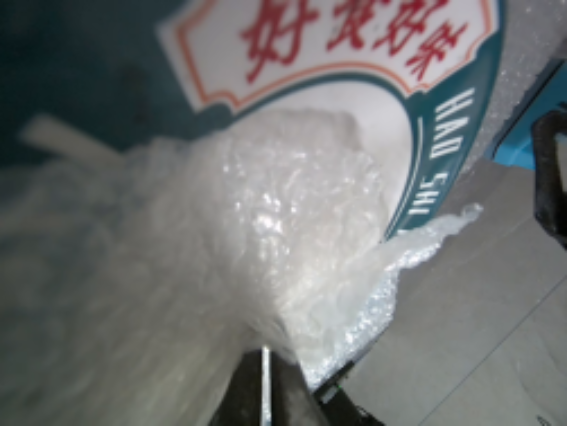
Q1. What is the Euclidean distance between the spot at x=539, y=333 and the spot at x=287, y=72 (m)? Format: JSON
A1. {"answer_m": 0.787}

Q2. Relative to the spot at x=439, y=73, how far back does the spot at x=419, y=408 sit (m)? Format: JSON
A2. {"answer_m": 0.583}

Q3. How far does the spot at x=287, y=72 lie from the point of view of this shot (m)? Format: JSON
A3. {"answer_m": 0.051}

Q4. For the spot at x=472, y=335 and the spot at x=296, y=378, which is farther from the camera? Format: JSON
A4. {"answer": "spot at x=472, y=335"}

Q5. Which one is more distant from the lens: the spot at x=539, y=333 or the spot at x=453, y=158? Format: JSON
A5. {"answer": "spot at x=539, y=333"}

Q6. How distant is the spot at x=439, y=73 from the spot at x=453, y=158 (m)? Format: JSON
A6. {"answer_m": 0.050}

